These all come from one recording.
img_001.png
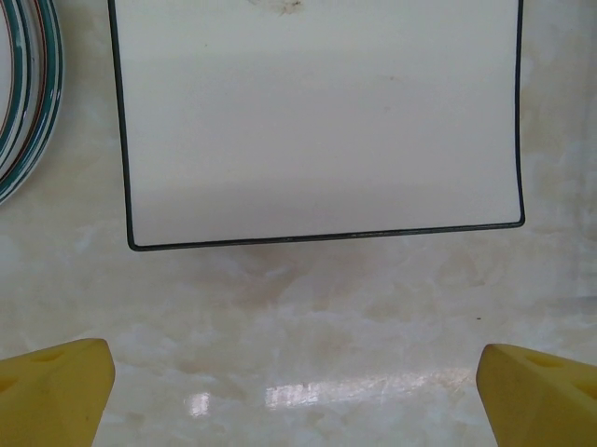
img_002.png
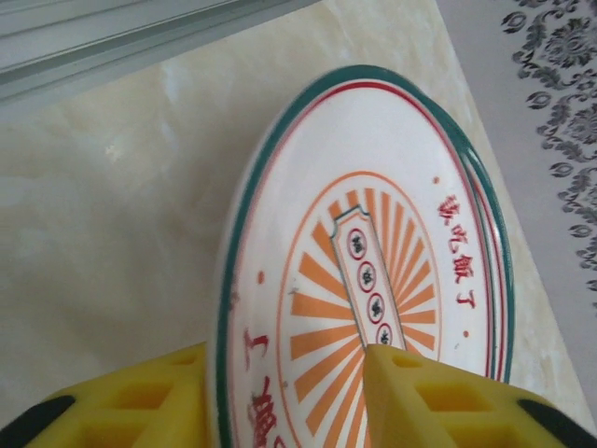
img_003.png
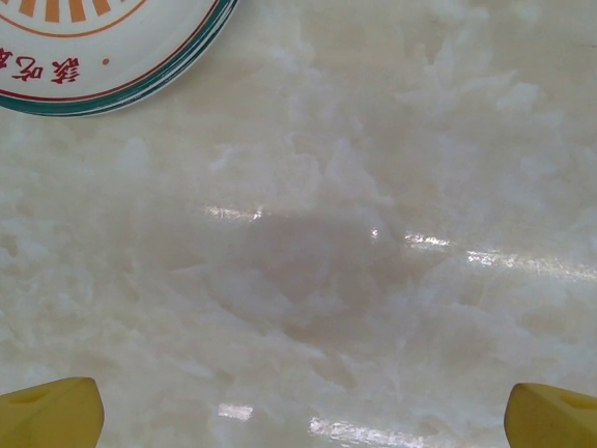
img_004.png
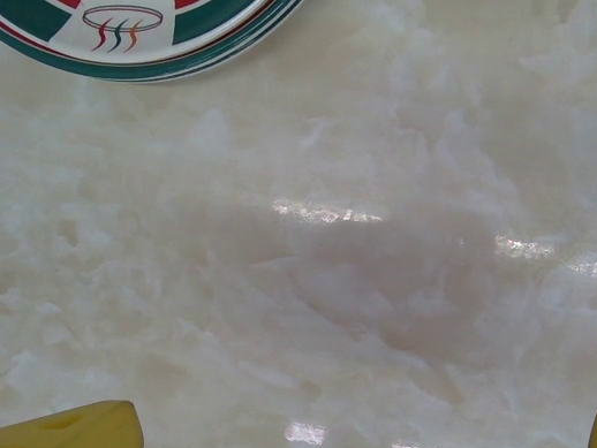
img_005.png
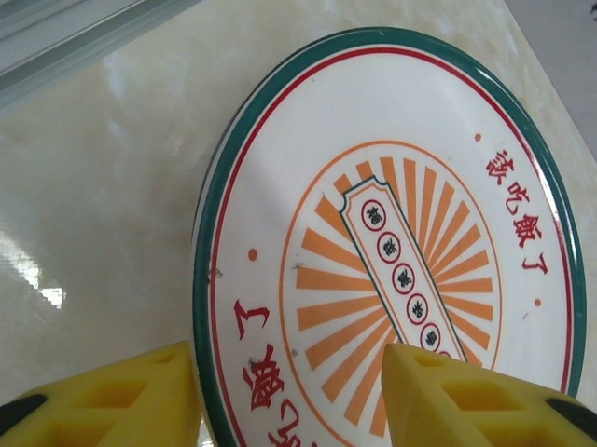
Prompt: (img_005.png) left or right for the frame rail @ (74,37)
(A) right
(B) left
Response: (B) left

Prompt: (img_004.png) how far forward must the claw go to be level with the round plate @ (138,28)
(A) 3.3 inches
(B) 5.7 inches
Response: (B) 5.7 inches

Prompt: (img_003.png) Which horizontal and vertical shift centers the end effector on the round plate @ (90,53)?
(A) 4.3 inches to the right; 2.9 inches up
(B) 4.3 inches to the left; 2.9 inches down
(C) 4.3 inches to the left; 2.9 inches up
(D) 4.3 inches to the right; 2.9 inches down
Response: (C) 4.3 inches to the left; 2.9 inches up

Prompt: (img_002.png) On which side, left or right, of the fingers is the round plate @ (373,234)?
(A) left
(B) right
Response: (B) right

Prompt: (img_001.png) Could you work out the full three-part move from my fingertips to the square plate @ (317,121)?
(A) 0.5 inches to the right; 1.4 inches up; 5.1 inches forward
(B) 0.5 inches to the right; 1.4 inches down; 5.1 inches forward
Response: (A) 0.5 inches to the right; 1.4 inches up; 5.1 inches forward

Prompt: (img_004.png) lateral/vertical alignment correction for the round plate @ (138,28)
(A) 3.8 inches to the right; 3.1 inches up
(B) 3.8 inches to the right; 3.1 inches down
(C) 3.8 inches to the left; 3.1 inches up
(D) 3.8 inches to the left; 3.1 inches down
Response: (C) 3.8 inches to the left; 3.1 inches up

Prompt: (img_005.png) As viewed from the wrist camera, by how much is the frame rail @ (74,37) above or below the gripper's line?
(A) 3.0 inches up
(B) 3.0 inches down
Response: (A) 3.0 inches up

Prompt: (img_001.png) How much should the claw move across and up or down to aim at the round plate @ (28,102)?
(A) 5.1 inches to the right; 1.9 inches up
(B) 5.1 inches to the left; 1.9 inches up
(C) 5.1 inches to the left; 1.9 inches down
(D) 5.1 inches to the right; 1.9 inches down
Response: (B) 5.1 inches to the left; 1.9 inches up

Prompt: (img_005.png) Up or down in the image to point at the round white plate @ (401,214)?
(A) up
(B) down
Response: (A) up

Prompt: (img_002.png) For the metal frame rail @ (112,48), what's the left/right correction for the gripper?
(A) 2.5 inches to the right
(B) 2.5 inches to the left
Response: (B) 2.5 inches to the left

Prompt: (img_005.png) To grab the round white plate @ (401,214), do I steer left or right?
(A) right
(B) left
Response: (A) right

